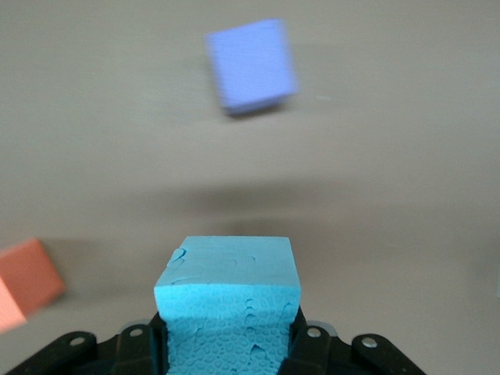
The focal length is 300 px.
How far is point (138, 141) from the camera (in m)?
0.30
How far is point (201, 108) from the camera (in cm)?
29.8
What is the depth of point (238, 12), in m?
0.29
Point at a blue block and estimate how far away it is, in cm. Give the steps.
Pixel: (251, 58)
Endpoints: (215, 76), (291, 57)
Apparent size = √((291 - 215)² + (76 - 57)²) = 78 px
Real size ≈ 6.2 cm
Depth = focal length × real size / apparent size = 300 × 6.2 / 78 = 23.8 cm
